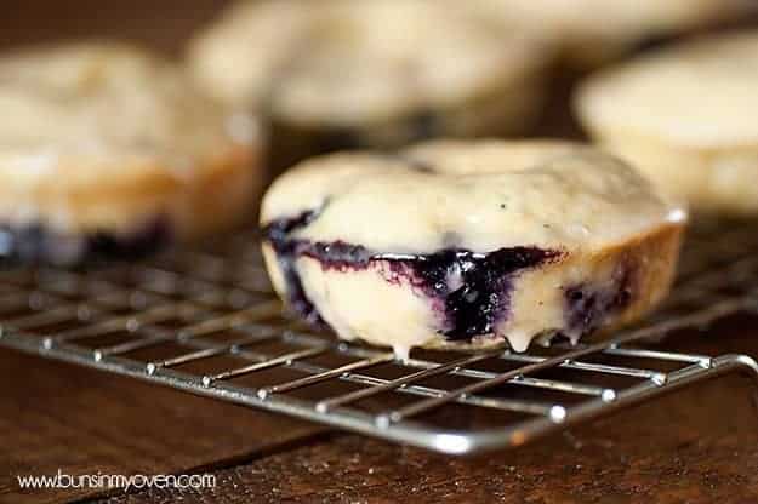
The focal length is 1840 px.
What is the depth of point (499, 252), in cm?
33.5
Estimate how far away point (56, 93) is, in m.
0.452
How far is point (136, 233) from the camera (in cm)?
44.0
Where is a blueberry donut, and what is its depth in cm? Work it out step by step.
Position in the image: (468, 242)
Endpoints: (264, 242), (679, 239)
Span in pixels = sqrt((679 - 264)**2 + (242 - 239)**2) = 415 px
True span ~ 7.8 cm
Distance from the camera = focal length * true span / span in pixels = 1840 * 7.8 / 415 = 34.6 cm
